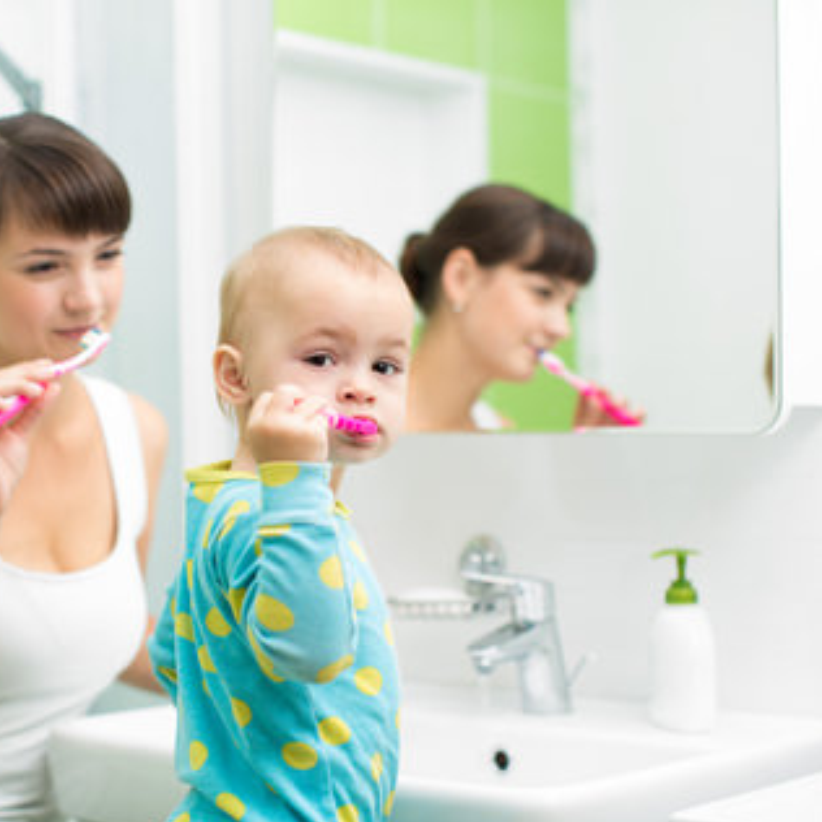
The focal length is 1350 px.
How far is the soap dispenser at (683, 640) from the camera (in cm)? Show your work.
Endpoints: (683, 547), (683, 733)
True size ≈ 16.7 cm
Size in the image = 733 − 547 = 186 px
Distance from the camera = focal length × true size / size in the image = 1350 × 16.7 / 186 = 121.2 cm
